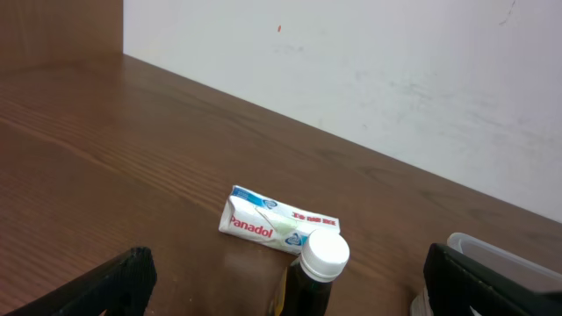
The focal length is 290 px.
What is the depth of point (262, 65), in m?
0.606
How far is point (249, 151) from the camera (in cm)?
47.7
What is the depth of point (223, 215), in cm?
31.2
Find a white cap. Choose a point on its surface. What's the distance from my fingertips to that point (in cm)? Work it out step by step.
Where the fingertips would meet: pixel (280, 259), depth ~ 9.5 cm
White cap: pixel (325, 254), depth ~ 18.3 cm
Forward = object depth - fingertip depth = 18.3 - 9.5 = 8.8 cm
Right of the fingertips ~ 2.8 cm
Down from the fingertips ~ 2.8 cm
Straight-line distance = sqrt(forward**2 + right**2 + down**2) = sqrt(8.8**2 + 2.8**2 + 2.8**2) = 9.6 cm
